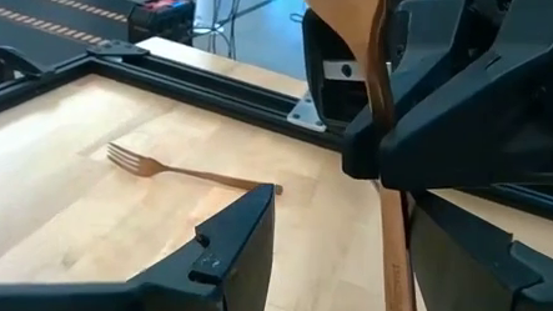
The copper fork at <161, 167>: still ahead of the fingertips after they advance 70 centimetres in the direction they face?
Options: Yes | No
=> No
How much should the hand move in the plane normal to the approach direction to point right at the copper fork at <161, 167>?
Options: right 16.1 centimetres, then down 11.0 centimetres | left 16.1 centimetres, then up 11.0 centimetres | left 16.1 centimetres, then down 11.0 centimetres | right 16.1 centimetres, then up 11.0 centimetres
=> left 16.1 centimetres, then down 11.0 centimetres
